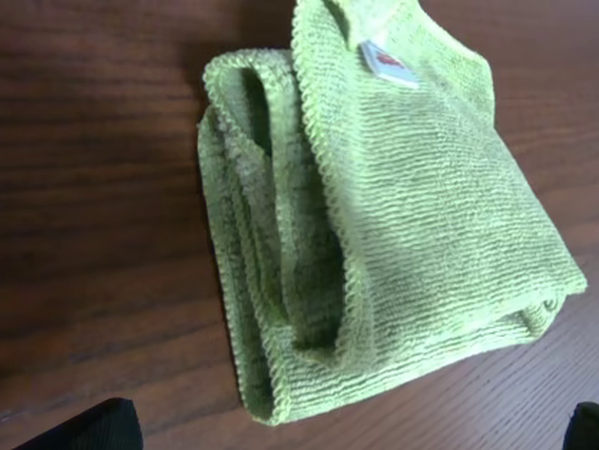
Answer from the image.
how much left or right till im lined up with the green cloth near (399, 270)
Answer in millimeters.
right by 15
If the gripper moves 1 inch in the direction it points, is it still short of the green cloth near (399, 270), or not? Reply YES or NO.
YES
